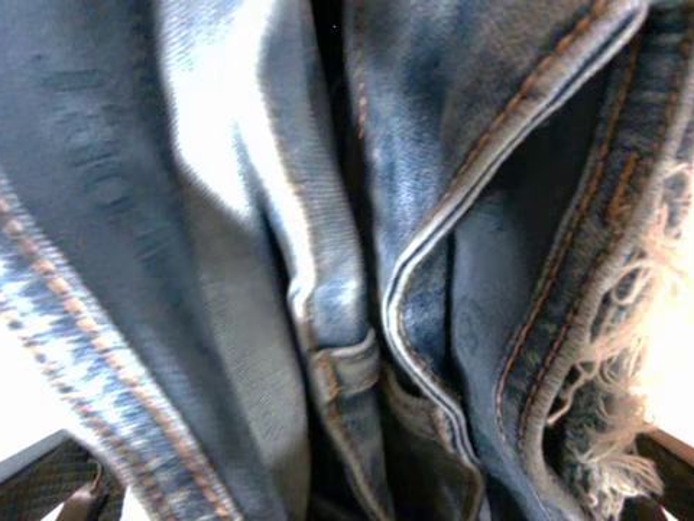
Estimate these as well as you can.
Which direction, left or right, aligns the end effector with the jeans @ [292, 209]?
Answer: left
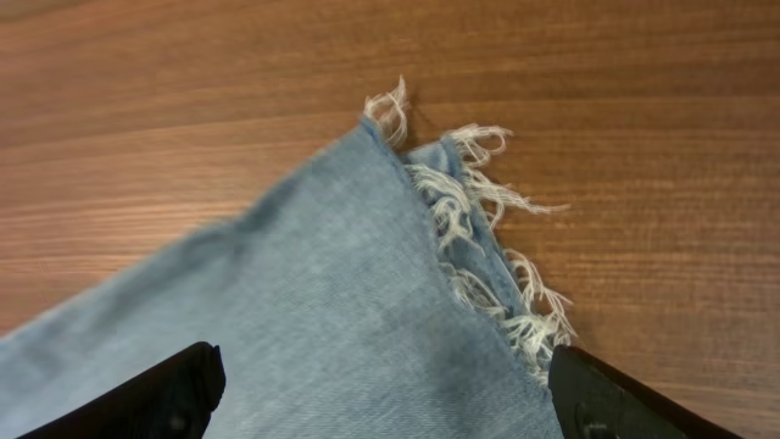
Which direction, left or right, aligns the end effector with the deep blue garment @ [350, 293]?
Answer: left
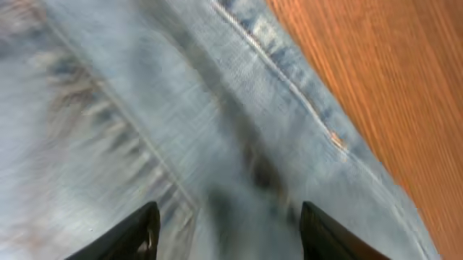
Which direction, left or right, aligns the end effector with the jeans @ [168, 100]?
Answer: left
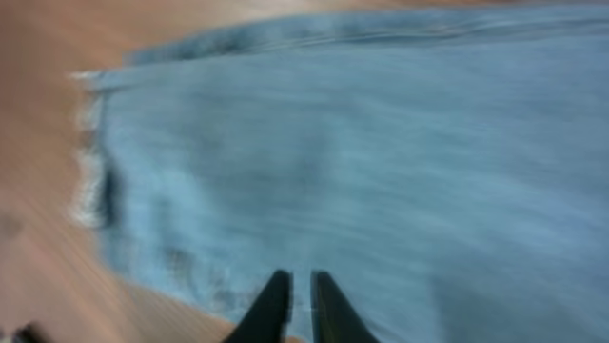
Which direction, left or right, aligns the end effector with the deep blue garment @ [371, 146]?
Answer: right
